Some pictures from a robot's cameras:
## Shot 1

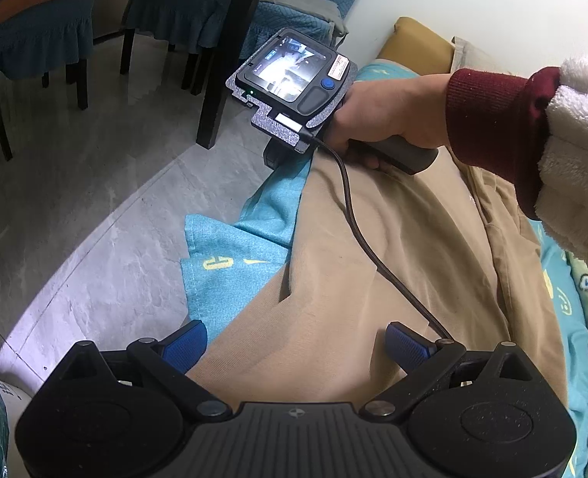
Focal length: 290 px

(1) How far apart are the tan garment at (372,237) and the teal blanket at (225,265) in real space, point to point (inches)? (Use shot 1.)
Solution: 4.2 in
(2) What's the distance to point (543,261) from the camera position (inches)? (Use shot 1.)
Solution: 14.4 in
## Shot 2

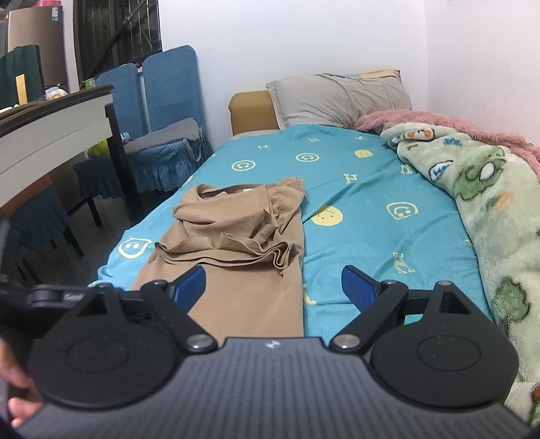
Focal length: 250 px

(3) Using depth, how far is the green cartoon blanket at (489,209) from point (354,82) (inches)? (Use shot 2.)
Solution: 36.3 in
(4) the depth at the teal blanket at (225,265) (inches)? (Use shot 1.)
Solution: 6.4 in
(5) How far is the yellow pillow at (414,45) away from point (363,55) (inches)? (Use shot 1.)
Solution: 10.3 in
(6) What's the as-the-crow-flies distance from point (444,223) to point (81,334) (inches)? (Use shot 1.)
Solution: 22.8 in
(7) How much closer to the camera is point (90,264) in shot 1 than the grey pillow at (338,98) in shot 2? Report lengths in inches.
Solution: 21.3 in
